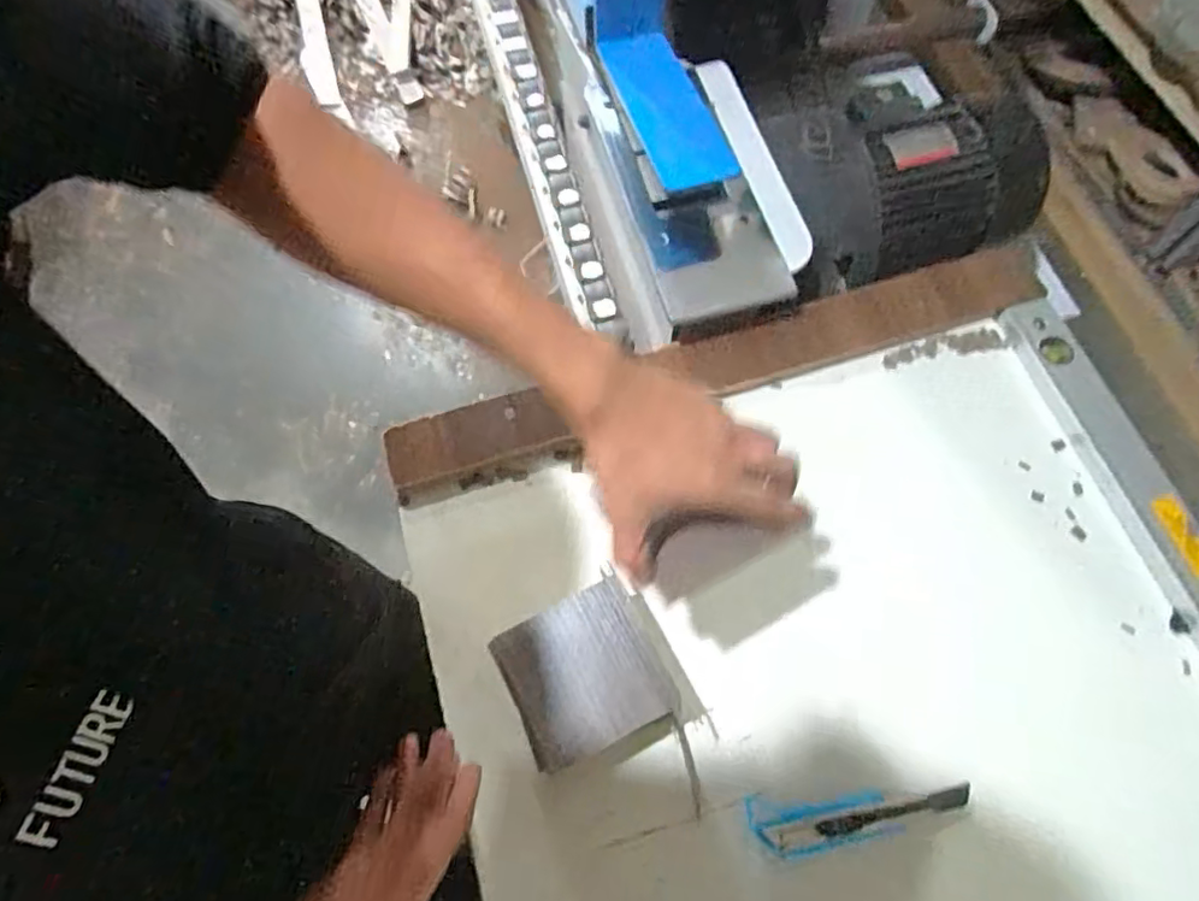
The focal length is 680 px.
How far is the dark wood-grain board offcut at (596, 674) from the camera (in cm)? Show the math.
Edges: (515, 707), (653, 642)
True size ≈ 12.3 cm
Apparent size = √((653 − 515)² + (707 − 642)²) = 153 px
Depth = focal length × true size / apparent size = 680 × 12.3 / 153 = 54.7 cm
